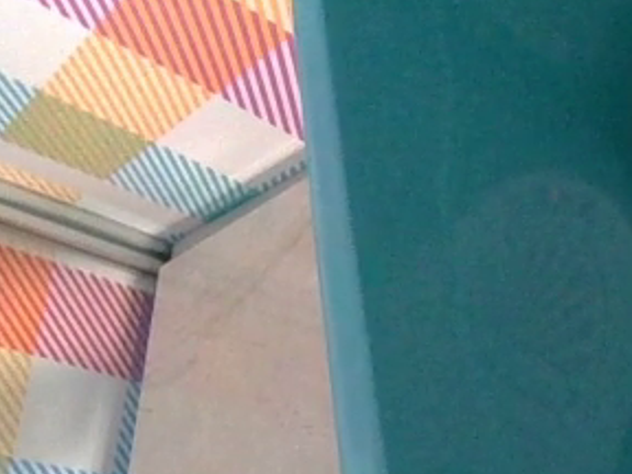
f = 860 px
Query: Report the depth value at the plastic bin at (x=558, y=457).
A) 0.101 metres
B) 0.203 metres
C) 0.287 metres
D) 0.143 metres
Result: B
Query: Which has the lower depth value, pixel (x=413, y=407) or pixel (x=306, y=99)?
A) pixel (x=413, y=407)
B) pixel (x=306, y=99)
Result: A
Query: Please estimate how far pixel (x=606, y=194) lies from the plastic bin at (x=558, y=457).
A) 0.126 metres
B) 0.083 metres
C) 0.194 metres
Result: A
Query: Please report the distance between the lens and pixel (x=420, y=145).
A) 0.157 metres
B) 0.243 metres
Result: B
